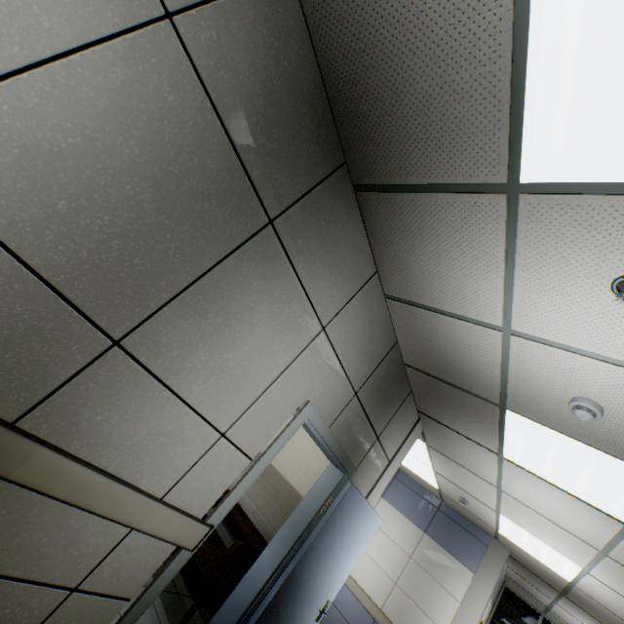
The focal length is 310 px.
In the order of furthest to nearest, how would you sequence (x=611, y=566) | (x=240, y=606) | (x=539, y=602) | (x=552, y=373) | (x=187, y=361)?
(x=539, y=602) > (x=611, y=566) > (x=240, y=606) > (x=552, y=373) > (x=187, y=361)

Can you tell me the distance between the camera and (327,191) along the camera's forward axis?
2.01 m

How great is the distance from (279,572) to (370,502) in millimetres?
1377

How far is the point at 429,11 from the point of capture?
4.03ft

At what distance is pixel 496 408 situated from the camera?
2764 millimetres

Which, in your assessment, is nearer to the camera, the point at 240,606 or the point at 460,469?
the point at 240,606

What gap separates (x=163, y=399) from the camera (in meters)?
1.65

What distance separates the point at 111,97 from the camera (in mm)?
1177

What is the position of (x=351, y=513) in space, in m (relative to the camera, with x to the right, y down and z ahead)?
(0.41, 2.11, 3.27)

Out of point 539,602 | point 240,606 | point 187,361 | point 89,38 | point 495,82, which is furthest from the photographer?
point 539,602

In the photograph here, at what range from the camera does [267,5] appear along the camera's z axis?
1459mm

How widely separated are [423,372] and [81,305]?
295 cm

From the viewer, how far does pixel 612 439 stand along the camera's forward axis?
2094mm

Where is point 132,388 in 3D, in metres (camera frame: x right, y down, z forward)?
(-0.88, 0.37, 1.53)

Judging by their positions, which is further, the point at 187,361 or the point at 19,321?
the point at 187,361

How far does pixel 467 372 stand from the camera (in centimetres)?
270

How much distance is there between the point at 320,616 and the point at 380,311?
3276 mm

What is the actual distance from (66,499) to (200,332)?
0.94 meters

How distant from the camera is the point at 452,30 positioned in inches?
48.0

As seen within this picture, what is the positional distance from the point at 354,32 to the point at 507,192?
3.43 feet

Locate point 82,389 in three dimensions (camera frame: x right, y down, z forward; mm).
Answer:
(-1018, 344, 1383)

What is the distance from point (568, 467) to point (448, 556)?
14.1ft

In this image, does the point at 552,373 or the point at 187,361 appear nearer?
the point at 187,361
